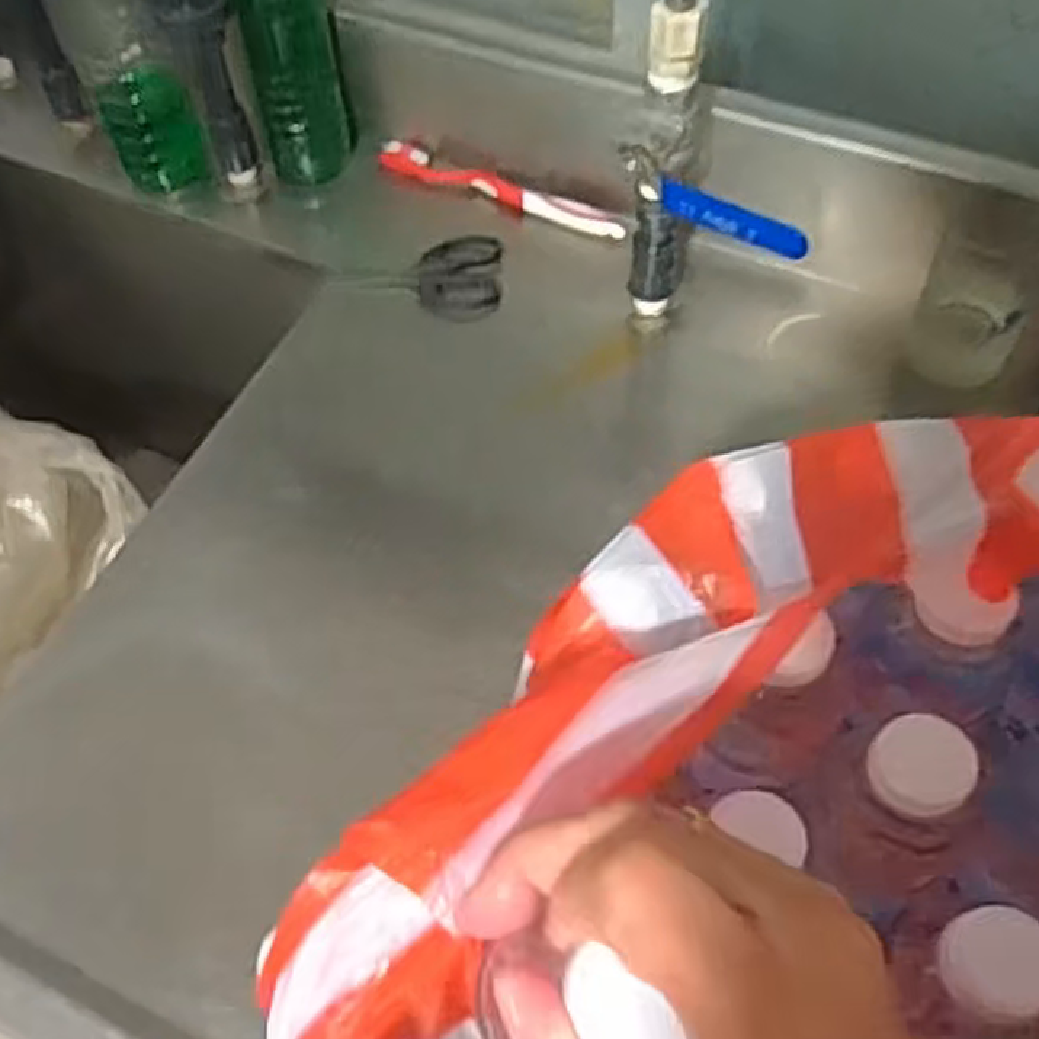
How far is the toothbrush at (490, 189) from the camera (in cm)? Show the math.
Edges: (378, 150), (626, 237)
Physical size across the view ≈ 17.9 cm
Apparent size = √((626 − 378)² + (237 − 150)²) = 263 px
Focal length ≈ 1150 px
Depth = focal length × physical size ÷ apparent size = 1150 × 17.9 ÷ 263 = 78.3 cm
